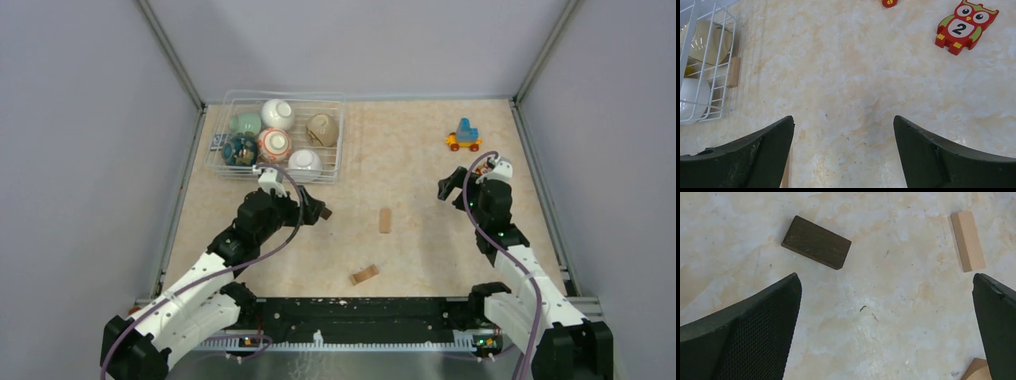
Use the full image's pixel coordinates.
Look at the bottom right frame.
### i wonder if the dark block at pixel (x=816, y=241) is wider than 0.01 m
yep

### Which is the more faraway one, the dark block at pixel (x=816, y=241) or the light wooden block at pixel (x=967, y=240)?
the light wooden block

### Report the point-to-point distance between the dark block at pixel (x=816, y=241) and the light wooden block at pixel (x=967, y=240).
0.188 m

